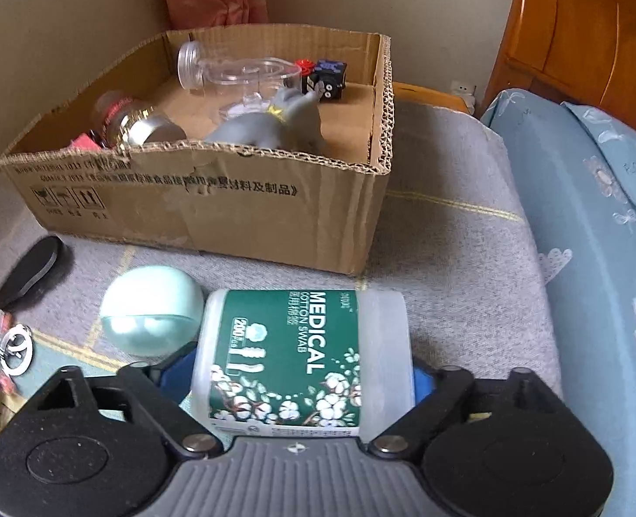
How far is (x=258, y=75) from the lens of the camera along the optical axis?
0.230 meters

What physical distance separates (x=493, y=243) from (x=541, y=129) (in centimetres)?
59.2

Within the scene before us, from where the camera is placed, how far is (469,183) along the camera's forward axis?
245mm

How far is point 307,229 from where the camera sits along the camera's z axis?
0.150m

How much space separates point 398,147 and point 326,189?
16.4 centimetres

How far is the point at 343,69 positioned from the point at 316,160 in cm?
19.7

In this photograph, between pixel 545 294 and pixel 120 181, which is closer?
pixel 120 181

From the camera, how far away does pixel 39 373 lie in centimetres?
13.2

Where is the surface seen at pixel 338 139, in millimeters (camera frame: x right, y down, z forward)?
(16, -91, 236)

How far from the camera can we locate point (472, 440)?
53mm

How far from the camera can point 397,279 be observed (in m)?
0.186

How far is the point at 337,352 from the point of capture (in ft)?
0.379

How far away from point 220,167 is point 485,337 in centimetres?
16.5

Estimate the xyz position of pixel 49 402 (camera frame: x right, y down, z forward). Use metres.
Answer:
(-0.073, 0.039, 0.059)

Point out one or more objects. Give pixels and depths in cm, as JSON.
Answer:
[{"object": "cotton swab jar", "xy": [303, 358], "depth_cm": 11.4}, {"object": "cardboard box", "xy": [238, 205], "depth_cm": 14.5}, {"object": "mint case", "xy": [152, 315], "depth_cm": 14.0}]

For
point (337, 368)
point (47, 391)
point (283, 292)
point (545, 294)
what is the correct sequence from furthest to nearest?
point (545, 294), point (283, 292), point (337, 368), point (47, 391)

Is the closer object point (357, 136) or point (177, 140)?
point (177, 140)

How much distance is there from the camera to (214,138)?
6.84 inches
